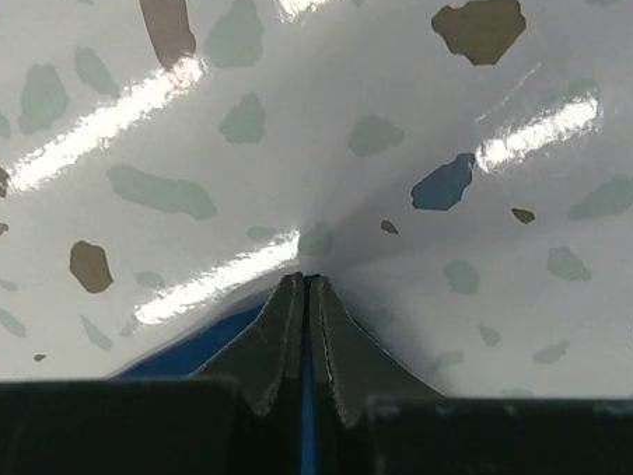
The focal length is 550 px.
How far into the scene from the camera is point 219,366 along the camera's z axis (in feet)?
0.28

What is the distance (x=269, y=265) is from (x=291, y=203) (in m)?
0.02

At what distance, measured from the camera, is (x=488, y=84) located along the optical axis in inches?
5.03

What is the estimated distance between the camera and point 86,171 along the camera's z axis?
155 mm

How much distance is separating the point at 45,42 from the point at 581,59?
5.15 inches

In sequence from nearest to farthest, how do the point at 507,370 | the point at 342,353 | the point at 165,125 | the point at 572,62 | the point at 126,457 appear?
1. the point at 126,457
2. the point at 342,353
3. the point at 572,62
4. the point at 165,125
5. the point at 507,370

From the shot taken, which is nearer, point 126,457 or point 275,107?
point 126,457

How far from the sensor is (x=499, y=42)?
0.404 feet

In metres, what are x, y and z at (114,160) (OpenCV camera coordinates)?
(-0.056, -0.021, 0.152)

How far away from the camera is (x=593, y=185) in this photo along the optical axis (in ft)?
0.45

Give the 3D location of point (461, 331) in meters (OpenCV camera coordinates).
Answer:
(0.042, 0.027, 0.163)

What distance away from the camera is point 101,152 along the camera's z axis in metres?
0.15

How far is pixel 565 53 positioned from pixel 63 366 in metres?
0.18

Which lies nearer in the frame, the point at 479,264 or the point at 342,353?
the point at 342,353

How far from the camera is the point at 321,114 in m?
0.14

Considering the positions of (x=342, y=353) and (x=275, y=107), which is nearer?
(x=342, y=353)

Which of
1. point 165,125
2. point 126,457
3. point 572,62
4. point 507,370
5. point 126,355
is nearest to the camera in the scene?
point 126,457

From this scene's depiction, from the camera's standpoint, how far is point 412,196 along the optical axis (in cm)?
14.4

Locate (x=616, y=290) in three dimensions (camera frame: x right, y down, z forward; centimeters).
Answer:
(8.1, 1.4, 14.8)

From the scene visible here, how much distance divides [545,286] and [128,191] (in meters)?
0.12

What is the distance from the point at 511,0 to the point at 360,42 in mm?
34

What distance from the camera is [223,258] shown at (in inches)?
6.40
